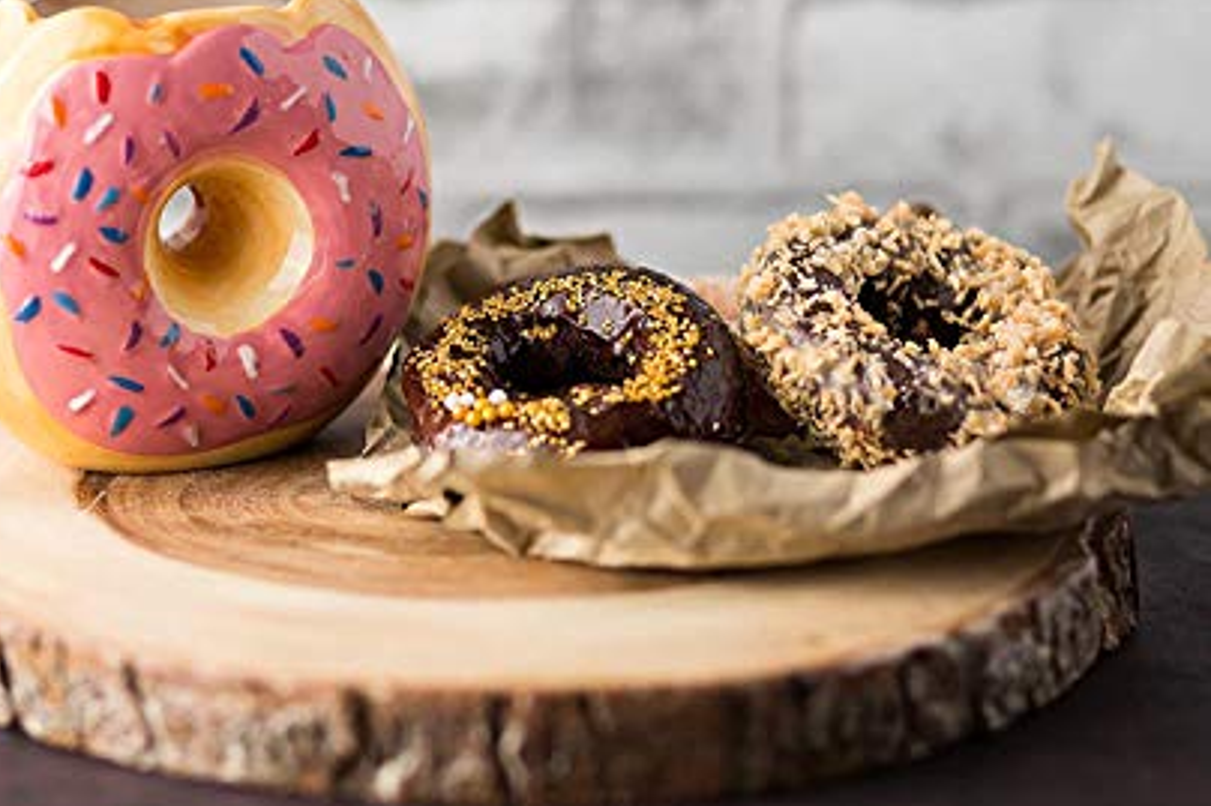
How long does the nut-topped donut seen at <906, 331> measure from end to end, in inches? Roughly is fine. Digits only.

4

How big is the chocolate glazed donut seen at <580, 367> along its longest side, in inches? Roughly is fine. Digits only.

3

